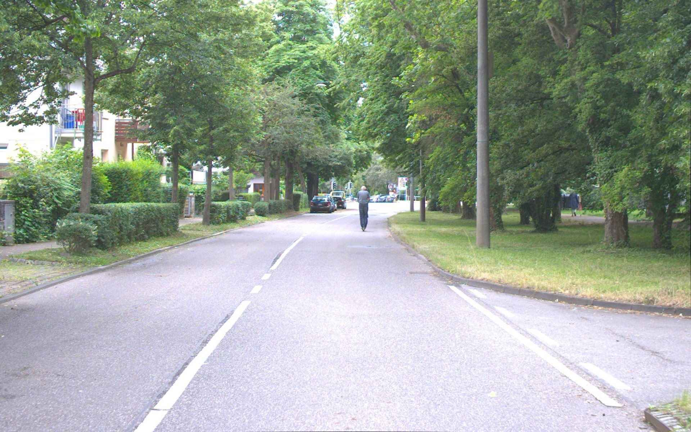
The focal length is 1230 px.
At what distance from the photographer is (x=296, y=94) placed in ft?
255

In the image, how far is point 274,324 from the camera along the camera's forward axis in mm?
14586

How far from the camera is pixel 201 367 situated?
35.4 ft

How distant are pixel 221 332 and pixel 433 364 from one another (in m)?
3.31

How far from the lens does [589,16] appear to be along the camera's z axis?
3085cm

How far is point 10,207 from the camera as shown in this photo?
32.7 metres

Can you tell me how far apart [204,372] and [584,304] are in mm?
8494

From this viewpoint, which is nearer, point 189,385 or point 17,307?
point 189,385

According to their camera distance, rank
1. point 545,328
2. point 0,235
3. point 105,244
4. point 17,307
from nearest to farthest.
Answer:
point 545,328, point 17,307, point 105,244, point 0,235

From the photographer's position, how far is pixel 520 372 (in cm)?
1069

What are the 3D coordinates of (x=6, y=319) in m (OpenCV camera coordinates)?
(-4.06, 1.29, 14.87)

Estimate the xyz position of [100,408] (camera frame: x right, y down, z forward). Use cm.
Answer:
(-172, 138, 876)

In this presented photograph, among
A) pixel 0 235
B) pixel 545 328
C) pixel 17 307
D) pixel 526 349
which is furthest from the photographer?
pixel 0 235

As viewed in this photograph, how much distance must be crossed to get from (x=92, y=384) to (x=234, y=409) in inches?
65.6

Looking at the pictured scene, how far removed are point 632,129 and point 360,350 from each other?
60.3ft

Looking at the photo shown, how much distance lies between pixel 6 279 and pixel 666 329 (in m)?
11.4

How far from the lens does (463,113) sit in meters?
43.0

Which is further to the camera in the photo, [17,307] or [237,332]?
[17,307]

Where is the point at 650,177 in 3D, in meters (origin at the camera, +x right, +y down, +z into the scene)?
(6.26, -0.69, 25.15)

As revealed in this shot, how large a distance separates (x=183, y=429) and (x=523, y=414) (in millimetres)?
2348

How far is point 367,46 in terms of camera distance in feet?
225

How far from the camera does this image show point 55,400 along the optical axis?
29.7ft

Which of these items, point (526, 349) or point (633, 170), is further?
point (633, 170)
